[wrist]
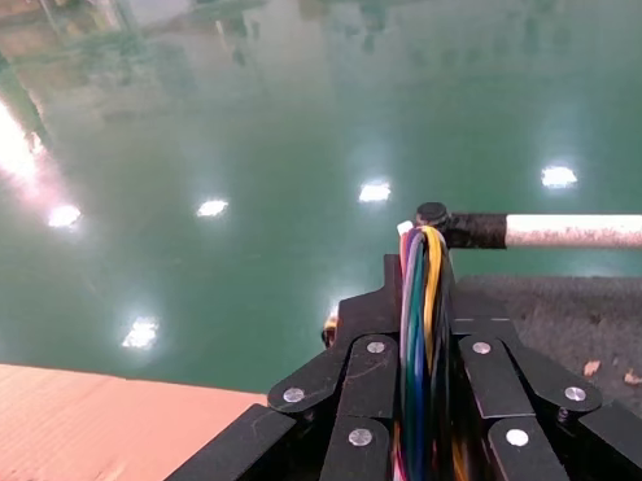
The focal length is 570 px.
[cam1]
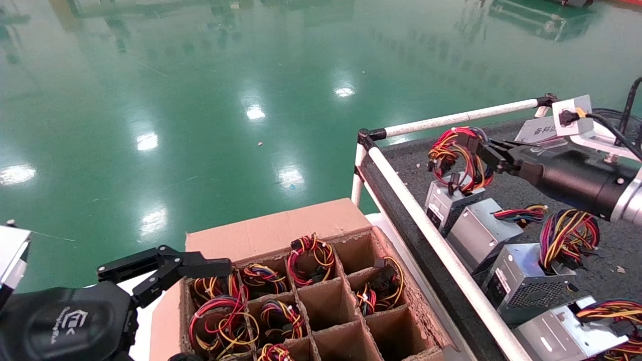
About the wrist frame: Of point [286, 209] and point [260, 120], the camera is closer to point [286, 209].
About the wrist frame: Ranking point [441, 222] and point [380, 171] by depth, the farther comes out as point [380, 171].
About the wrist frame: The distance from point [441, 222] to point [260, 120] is 271 cm.
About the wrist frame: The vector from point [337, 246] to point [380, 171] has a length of 52 cm.
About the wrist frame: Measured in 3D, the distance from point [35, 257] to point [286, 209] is 102 cm.
